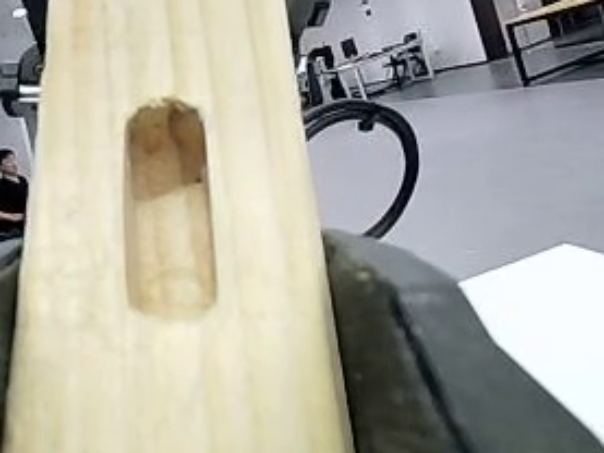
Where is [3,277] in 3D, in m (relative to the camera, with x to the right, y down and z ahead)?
(-0.035, 0.006, 0.074)

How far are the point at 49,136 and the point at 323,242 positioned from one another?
4.0 centimetres

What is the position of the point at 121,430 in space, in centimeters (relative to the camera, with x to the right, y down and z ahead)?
(-2.0, 2.3, 7.3)

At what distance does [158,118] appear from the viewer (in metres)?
0.09

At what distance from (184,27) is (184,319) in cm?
4.7

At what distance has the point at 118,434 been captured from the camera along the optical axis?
0.238ft

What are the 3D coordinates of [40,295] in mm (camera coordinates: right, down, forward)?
(-32, 8, 77)

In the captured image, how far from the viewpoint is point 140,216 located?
0.289 feet

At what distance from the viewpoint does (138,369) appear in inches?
2.99

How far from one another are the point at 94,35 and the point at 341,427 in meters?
0.07

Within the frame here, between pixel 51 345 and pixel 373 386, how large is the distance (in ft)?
0.12

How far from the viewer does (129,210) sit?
0.282ft

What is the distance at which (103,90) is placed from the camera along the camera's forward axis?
0.09 m

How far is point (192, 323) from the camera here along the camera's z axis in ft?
0.26

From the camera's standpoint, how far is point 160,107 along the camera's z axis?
0.09 m

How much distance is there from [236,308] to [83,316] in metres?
0.02

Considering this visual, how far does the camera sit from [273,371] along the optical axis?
0.08 m
